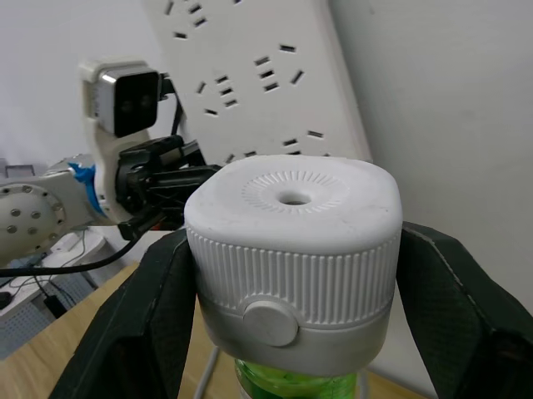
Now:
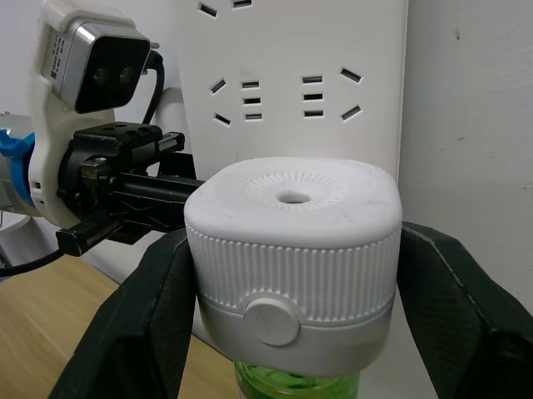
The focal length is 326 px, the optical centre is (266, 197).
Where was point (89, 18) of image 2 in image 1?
[111, 68]
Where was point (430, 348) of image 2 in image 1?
on the gripper
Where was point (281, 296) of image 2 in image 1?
moved
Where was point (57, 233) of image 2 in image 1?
[119, 226]
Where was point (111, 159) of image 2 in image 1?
[145, 165]
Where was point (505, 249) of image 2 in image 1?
[478, 180]
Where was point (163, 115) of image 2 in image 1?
[186, 127]
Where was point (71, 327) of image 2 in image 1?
hidden
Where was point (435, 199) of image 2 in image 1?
[410, 149]
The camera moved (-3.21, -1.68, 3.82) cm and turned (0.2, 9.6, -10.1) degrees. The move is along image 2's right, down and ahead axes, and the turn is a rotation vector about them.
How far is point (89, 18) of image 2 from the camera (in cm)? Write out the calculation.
In image 1: (111, 68)
Lens distortion: small
With the camera's turn undone = (111, 68) rotated by (-0.2, -9.6, 10.1) degrees = (67, 24)
Shift in x = 67 - 89 = -22 px
Pixels from centre = 67 - 266 = -199 px
Depth = (focal length * move right - pixels from centre * move ahead) / shift = (326 * (-3.21) - (-199) * 3.82) / (-22) = (-1046.46 - (-760.18)) / (-22) = -286.28 / (-22) = 13.0 cm
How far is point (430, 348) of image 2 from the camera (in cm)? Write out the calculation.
In image 1: it moves with the camera, so can't triangulate
Depth by eye: about 7.5 cm
